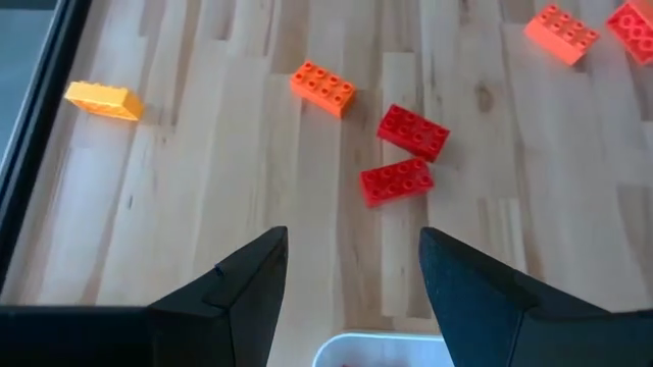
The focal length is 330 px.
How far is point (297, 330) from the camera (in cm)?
29.7
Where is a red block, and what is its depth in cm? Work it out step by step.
Location: (406, 128)
Edges: (383, 118), (441, 147)
Size in pixels = √((441 - 383)² + (147 - 118)²) = 65 px
Physical size ≈ 6.3 cm
Distance = focal length × physical size / size in pixels = 330 × 6.3 / 65 = 32.0 cm
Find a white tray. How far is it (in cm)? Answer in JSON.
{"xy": [354, 350], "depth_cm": 29.1}
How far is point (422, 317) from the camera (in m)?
0.297
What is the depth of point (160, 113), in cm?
36.3
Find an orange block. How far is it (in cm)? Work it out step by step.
Location: (318, 86)
Edges: (295, 72), (350, 103)
Size in pixels = √((350 - 295)² + (103 - 72)²) = 63 px
Physical size ≈ 6.7 cm
Distance = focal length × physical size / size in pixels = 330 × 6.7 / 63 = 35.1 cm
